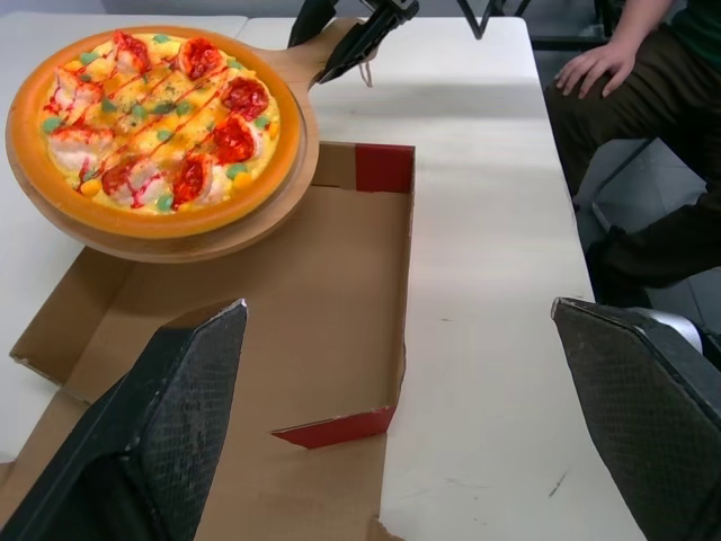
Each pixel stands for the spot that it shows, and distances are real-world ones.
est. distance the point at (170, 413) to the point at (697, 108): 108.1 centimeters
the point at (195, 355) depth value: 7.2 centimeters
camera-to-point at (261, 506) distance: 22.9 centimeters
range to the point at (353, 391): 26.6 centimeters
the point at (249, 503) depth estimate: 23.1 centimeters
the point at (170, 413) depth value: 6.3 centimeters
